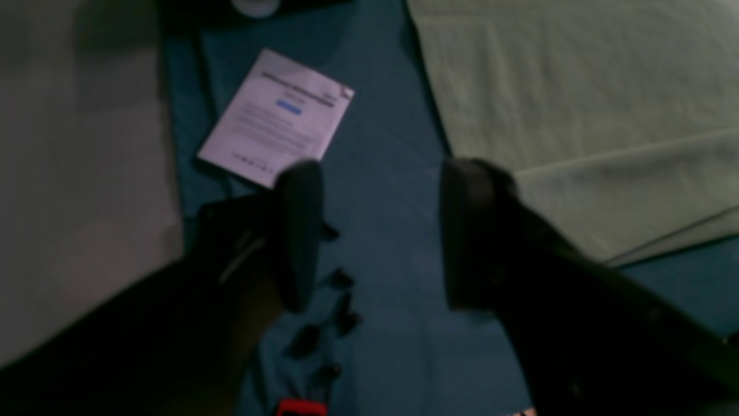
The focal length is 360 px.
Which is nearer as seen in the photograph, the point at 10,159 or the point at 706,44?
the point at 10,159

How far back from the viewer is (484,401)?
23.1 cm

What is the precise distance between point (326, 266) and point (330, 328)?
3.9cm

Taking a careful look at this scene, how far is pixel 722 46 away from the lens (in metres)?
0.312

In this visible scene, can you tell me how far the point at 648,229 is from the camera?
266 millimetres

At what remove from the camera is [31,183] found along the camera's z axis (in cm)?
23.3

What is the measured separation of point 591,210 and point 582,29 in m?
0.161

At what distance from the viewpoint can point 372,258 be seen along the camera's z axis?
242mm

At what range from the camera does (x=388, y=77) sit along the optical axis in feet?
0.886

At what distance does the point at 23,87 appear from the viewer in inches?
9.61

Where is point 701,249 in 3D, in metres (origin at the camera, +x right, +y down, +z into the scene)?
(0.268, 0.034, 0.267)

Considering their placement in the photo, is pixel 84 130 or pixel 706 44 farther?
pixel 706 44

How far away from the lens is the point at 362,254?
242 mm

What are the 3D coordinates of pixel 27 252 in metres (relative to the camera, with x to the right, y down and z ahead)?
(-0.206, 0.027, 0.225)

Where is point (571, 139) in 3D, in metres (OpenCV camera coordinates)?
(0.162, -0.055, 0.275)

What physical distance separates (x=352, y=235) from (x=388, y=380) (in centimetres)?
9.7

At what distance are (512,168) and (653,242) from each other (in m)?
0.127

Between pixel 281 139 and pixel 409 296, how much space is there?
0.138 meters

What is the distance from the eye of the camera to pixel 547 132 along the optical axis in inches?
10.80

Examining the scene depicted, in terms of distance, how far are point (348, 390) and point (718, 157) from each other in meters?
0.359
